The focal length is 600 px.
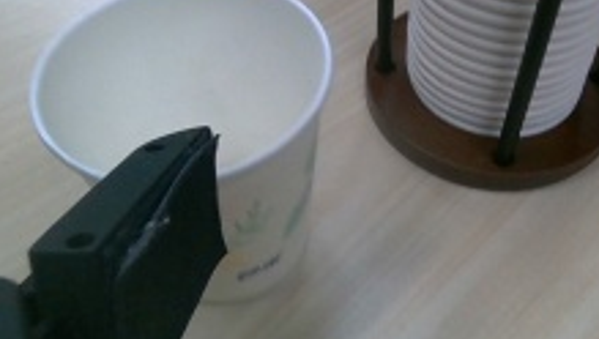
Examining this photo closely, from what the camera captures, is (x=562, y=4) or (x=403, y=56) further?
(x=403, y=56)

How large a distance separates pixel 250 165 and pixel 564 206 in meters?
0.137

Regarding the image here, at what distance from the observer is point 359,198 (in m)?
0.220

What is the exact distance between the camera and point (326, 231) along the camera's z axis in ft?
0.698

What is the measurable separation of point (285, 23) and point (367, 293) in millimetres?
92

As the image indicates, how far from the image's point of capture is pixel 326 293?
7.83 inches

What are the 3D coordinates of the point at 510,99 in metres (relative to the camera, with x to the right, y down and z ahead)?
(0.070, -0.023, 0.189)

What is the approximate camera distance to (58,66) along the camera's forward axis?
0.523ft

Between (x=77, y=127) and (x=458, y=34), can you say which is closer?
(x=77, y=127)

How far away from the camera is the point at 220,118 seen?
204mm

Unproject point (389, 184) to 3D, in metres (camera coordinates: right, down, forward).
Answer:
(0.034, 0.006, 0.223)

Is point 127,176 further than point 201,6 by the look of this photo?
No

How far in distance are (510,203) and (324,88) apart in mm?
108

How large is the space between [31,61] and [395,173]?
0.166 metres

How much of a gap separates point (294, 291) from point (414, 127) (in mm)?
76

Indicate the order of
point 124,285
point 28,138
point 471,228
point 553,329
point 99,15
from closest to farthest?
point 124,285, point 99,15, point 553,329, point 471,228, point 28,138

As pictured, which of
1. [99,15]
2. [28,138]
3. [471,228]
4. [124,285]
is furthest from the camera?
[28,138]

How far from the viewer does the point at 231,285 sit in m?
0.185

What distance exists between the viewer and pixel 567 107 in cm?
21.7

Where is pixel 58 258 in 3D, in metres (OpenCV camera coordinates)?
(-0.025, 0.009, 0.068)

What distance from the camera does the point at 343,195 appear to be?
0.221 meters

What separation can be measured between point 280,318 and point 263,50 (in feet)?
0.277

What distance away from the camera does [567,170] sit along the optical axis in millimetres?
213
